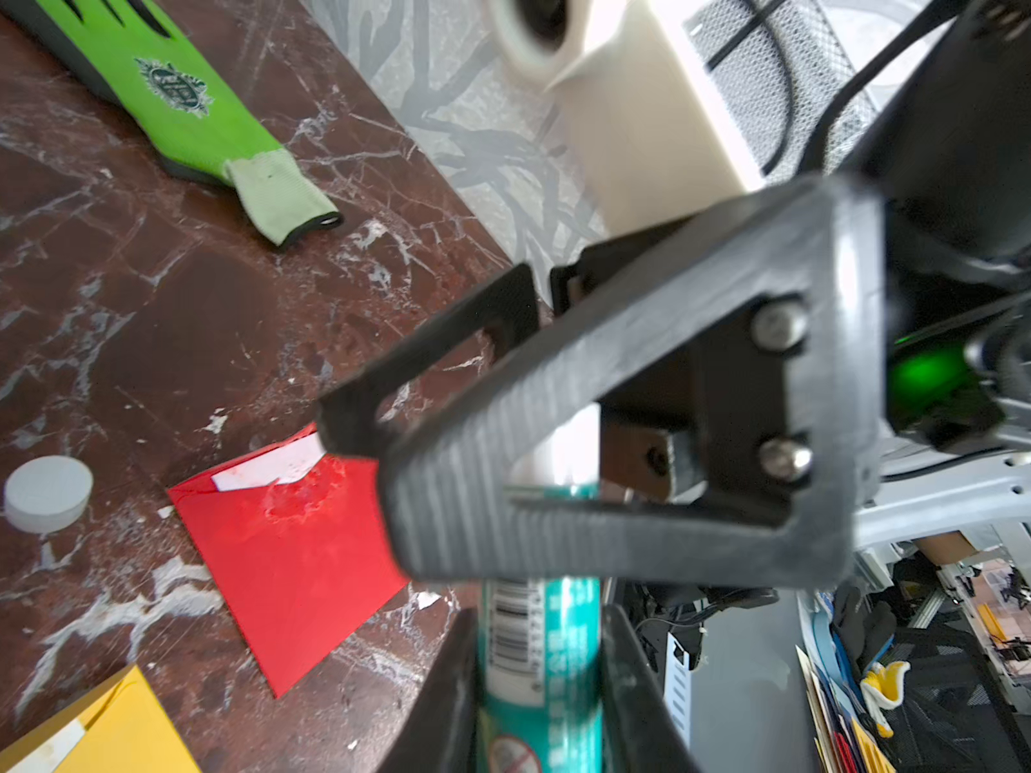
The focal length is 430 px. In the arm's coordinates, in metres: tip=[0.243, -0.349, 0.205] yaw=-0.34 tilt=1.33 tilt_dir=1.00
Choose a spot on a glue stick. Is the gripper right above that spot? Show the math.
Glue stick: at (544, 643)
Spot straight below the gripper: (541, 629)
Gap right in the image: about -0.021 m
Gap up in the image: about -0.010 m
Image right, in the arm's axes = (cos(yaw), sin(yaw)) = (cos(-0.34), sin(-0.34)) = (0.943, -0.333)
Image up, in the arm's axes = (-sin(yaw), cos(yaw)) = (0.333, 0.943)
Move = gap right * image right + gap up * image up = -0.021 * (0.943, -0.333) + (-0.010) * (0.333, 0.943) = (-0.023, -0.002) m
Goal = tip + move = (0.243, -0.349) + (-0.023, -0.002) = (0.220, -0.351) m
Length of the move = sqrt((-0.023)^2 + (-0.002)^2) = 0.023 m
Lined up (within 0.02 m)? 0.023 >= 0.02, so no
